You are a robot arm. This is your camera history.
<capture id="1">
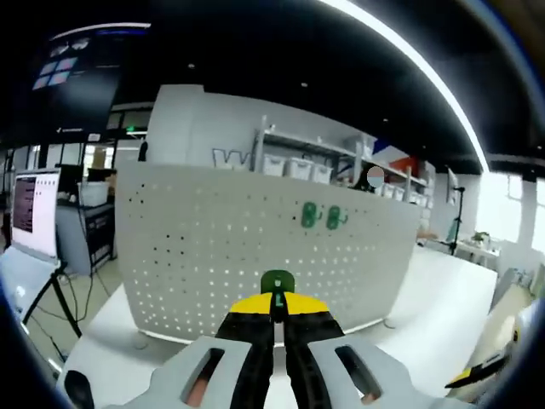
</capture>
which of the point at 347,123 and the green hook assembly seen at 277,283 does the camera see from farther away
the point at 347,123
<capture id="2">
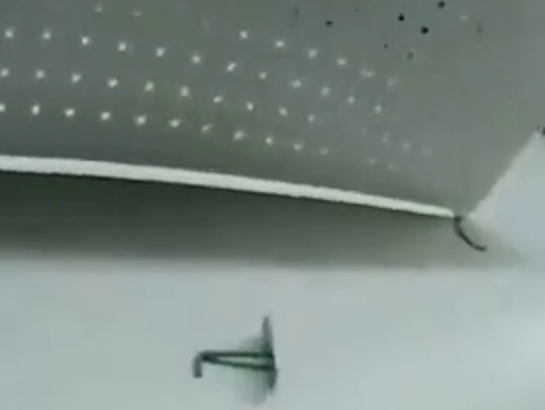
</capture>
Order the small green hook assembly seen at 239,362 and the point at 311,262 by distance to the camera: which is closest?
the small green hook assembly seen at 239,362
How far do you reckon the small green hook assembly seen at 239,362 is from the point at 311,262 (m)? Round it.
0.1 meters
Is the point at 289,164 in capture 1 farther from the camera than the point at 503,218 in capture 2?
yes
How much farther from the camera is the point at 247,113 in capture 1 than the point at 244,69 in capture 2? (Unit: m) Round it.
2.3 meters
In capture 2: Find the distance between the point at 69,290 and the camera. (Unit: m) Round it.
0.2 meters
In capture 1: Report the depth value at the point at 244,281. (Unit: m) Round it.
0.3 meters
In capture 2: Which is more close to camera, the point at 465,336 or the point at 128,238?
the point at 128,238
